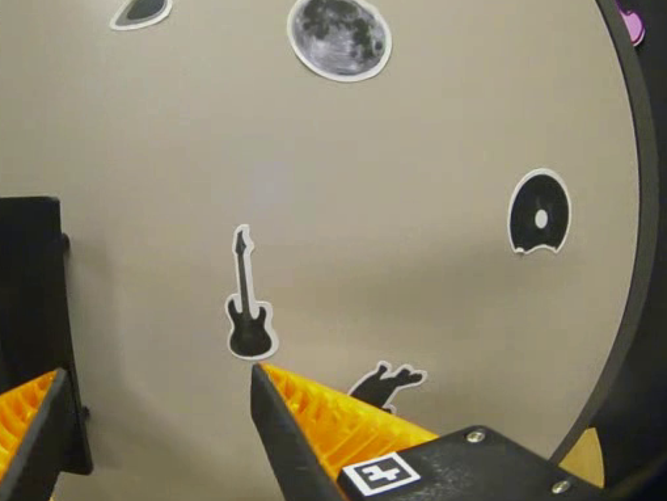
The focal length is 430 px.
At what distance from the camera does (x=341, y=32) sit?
15.4cm

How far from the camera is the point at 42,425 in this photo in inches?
3.68

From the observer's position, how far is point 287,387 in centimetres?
14.2

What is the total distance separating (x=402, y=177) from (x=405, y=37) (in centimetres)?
6.4

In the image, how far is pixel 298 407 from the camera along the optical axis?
0.428ft

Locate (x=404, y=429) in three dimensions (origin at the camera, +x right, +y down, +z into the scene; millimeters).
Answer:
(26, 59, 115)

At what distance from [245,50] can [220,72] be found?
1.6cm

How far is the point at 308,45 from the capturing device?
0.156 meters

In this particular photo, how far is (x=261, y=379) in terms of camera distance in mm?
147

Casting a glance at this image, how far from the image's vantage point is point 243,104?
0.164m

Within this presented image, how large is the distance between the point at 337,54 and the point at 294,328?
131mm

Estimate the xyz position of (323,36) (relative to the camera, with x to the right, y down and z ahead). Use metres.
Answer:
(0.003, -0.097, 0.155)

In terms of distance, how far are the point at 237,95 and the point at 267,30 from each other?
3.5cm

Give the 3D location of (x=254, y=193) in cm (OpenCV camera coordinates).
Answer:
(-3.3, -2.7, 17.1)

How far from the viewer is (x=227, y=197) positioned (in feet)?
0.566

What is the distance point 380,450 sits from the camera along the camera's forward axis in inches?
4.16

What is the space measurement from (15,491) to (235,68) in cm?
18.7
